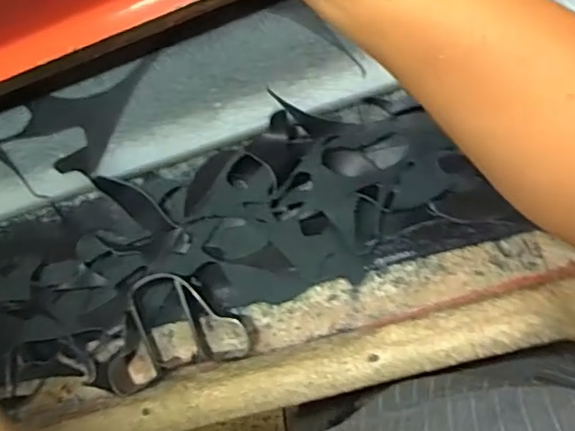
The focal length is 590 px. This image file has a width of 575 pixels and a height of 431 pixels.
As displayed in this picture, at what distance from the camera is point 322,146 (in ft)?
1.627

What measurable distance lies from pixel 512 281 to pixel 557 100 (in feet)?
0.803

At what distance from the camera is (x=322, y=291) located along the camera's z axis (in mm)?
507

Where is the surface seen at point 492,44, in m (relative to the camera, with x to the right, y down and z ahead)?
(0.087, -0.073, 0.250)

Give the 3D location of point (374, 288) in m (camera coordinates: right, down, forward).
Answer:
(0.074, 0.062, 0.496)

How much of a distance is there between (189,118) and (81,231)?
159 mm

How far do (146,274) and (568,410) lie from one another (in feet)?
1.205

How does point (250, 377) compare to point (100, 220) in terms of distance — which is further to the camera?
point (100, 220)

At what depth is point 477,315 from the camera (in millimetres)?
448

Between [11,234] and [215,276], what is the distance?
0.724 feet

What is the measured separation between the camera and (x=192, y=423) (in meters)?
0.487

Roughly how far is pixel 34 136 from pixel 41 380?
0.757 feet

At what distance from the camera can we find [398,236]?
1.594ft

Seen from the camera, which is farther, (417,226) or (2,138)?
(2,138)

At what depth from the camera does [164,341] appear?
1.731 ft

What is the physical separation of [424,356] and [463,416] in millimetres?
158

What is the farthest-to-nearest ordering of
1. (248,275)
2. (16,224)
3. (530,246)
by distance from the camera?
(16,224) > (248,275) > (530,246)

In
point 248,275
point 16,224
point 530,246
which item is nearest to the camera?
point 530,246

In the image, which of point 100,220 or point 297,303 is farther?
point 100,220

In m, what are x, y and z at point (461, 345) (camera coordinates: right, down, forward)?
(0.130, 0.097, 0.441)

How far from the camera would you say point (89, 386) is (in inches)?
21.43

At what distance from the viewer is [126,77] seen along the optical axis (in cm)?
53.0

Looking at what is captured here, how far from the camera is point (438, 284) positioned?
48.4 centimetres
